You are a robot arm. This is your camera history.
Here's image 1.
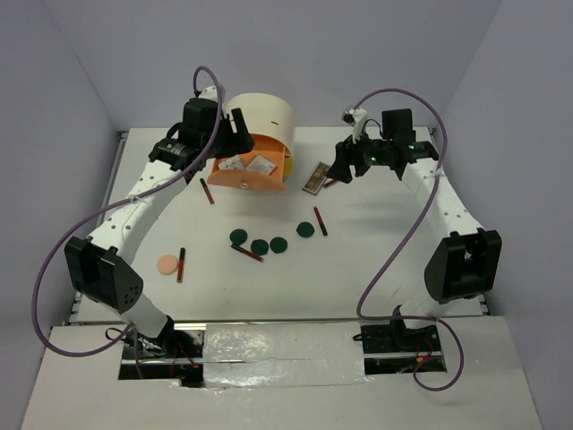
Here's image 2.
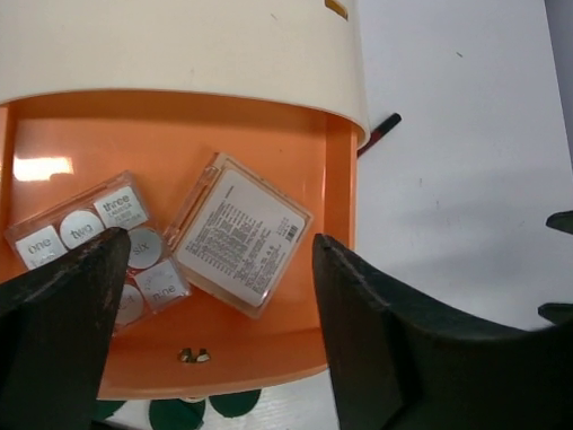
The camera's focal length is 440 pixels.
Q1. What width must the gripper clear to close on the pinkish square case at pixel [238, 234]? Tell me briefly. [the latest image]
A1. 0.068 metres wide.

